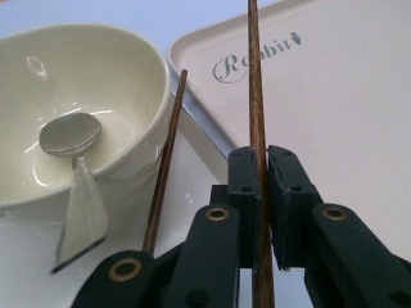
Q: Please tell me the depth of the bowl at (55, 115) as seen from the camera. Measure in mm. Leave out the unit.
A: 192
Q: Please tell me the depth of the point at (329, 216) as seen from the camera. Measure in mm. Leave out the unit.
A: 67
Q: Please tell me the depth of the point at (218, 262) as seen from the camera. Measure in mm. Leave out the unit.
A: 54
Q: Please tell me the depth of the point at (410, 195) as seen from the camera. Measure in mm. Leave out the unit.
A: 167
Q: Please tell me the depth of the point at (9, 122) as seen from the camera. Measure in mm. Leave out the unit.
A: 175
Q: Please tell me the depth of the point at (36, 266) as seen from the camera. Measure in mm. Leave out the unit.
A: 159
